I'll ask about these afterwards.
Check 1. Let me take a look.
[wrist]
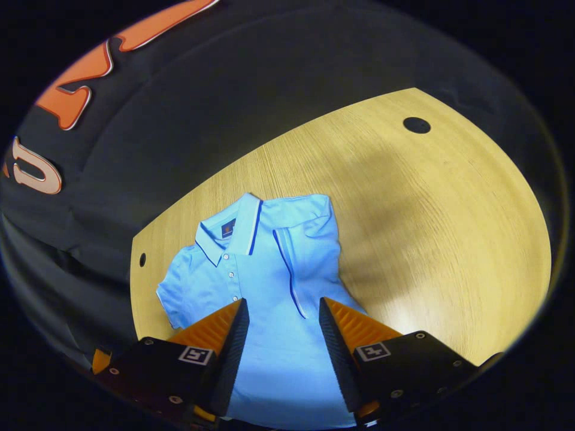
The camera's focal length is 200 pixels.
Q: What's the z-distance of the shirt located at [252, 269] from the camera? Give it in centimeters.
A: 28.6 cm.
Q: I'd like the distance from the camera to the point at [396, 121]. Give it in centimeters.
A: 27.4 cm.
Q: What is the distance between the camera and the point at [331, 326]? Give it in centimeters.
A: 9.9 cm.
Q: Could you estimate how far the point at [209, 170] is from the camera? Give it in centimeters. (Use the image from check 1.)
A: 42.6 cm.
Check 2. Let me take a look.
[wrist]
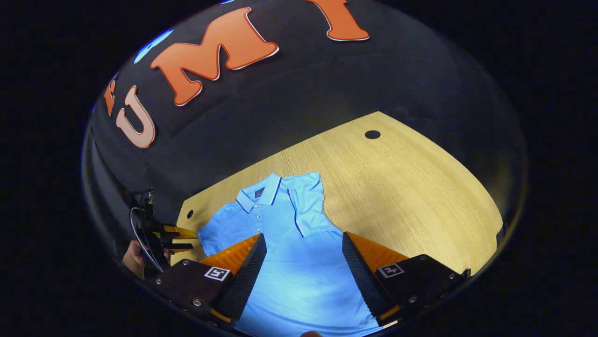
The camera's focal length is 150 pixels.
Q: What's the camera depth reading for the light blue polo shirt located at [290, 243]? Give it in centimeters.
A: 28.5 cm.
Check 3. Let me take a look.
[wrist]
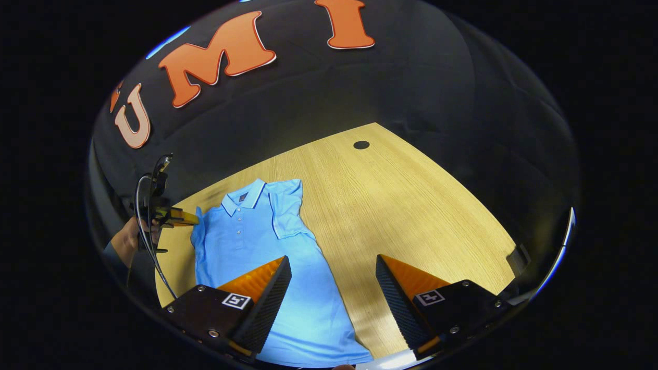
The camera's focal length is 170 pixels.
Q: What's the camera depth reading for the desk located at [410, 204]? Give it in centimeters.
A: 31.9 cm.
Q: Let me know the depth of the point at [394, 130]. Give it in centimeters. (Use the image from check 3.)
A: 64.8 cm.
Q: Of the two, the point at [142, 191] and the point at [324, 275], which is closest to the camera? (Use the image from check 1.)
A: The point at [324, 275].
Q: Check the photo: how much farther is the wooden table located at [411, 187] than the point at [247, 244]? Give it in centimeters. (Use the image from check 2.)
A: 14.7 cm.
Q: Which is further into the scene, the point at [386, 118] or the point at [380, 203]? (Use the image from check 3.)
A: The point at [386, 118].
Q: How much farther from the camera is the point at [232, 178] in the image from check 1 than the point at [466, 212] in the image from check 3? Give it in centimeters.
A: 15.5 cm.
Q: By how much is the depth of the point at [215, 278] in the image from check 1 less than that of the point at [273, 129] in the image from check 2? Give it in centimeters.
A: 16.8 cm.
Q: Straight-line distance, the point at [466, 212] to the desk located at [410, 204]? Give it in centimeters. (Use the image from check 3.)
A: 13.2 cm.
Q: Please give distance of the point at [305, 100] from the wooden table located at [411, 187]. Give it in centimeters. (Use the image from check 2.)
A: 39.8 cm.
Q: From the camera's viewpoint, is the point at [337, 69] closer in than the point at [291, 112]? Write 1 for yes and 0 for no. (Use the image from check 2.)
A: 1
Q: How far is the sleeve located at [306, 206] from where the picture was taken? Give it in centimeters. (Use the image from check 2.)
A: 33.3 cm.
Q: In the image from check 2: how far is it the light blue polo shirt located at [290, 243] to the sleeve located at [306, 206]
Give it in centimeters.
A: 10.3 cm.
